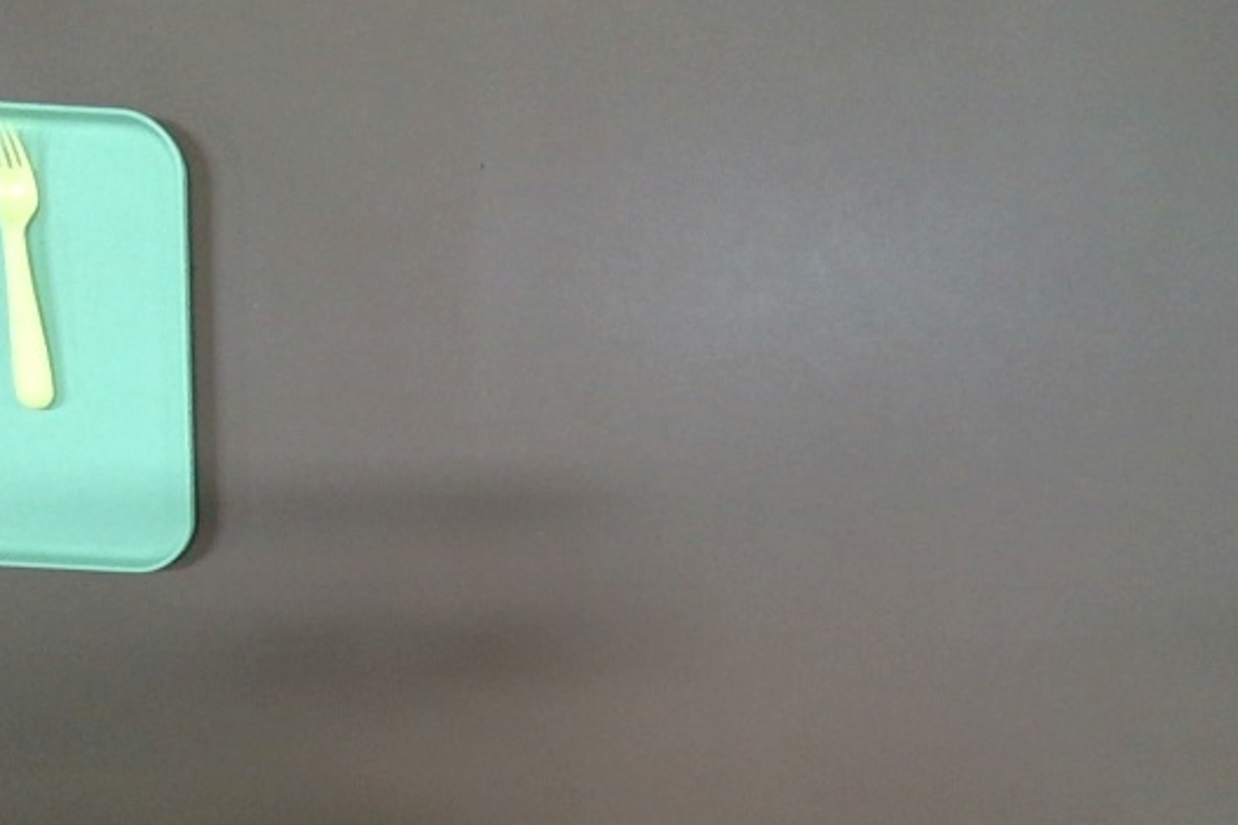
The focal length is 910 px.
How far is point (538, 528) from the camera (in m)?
0.550
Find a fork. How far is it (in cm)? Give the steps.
Position in the image: (17, 256)
Edge pixels: (5, 124), (41, 409)
Apparent size = sqrt((41 - 5)^2 + (409 - 124)^2) = 287 px
True size ≈ 16.2 cm
Distance from the camera = focal length * true size / apparent size = 910 * 16.2 / 287 = 51.4 cm
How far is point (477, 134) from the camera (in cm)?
51.3
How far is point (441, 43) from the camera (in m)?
0.505
